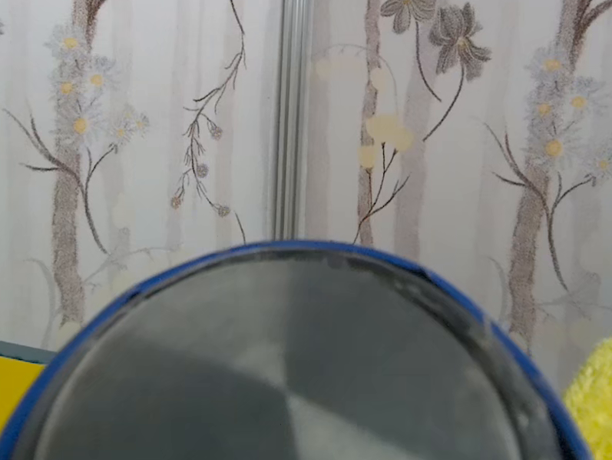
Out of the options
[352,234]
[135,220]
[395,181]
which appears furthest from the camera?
[352,234]

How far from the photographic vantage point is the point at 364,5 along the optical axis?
2.638ft

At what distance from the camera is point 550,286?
72.8 cm

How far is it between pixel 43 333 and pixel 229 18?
508 millimetres

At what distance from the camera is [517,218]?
0.732m

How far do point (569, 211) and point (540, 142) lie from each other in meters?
0.091

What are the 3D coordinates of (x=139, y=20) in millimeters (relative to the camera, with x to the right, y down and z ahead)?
(-236, -279, 687)

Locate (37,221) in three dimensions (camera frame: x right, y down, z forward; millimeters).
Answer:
(-337, -14, 643)

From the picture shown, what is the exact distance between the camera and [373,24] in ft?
2.631

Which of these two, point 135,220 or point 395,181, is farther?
point 395,181

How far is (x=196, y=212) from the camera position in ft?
2.740

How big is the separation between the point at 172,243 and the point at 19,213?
23.8 cm

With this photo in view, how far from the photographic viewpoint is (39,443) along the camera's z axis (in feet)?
0.238

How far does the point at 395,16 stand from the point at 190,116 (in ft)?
1.164

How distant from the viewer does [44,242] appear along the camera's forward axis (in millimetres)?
658

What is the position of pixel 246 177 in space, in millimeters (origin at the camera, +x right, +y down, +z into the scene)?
(-106, -93, 903)

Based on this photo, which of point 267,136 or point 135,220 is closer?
point 135,220

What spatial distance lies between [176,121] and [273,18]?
262 mm

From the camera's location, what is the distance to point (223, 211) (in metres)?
0.881

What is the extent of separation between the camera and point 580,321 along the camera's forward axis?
2.342ft

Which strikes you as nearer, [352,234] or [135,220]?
[135,220]

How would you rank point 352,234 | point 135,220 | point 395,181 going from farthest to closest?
1. point 352,234
2. point 395,181
3. point 135,220

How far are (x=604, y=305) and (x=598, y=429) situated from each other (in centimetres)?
66.0
